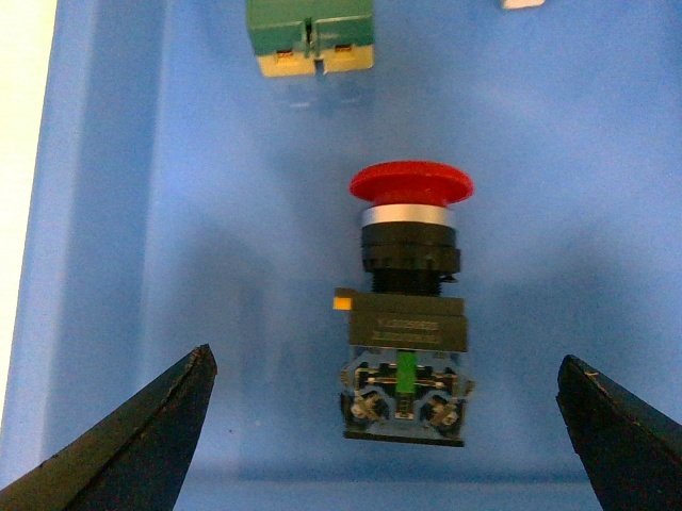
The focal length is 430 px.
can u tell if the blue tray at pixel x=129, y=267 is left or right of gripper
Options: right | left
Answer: left
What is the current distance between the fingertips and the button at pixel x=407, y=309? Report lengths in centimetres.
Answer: 1.8 centimetres
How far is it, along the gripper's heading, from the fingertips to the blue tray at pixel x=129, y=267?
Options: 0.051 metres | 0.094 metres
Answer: 0.051 metres
